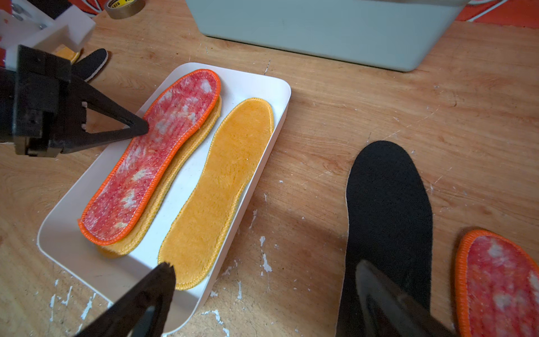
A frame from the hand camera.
Question: To pan the camera from the black insole seen at (390, 212) toward the red-and-white mottled insole seen at (178, 111), which way should it turn, right or left?
Answer: left

Question: Trimming the picture strip by strip from its bottom, does the yellow insole seen at (193, 241) survive longer than the red-and-white mottled insole seen at (178, 111)?
Answer: no

Question: Would the centre of the photo get closer to the black insole seen at (390, 212) if the black insole seen at (390, 212) were nudged slightly rightward?
Answer: no

Question: If the gripper moves left in the camera's view, relative to the red-and-white mottled insole seen at (178, 111) is it heading toward it or away from it?
Answer: toward it

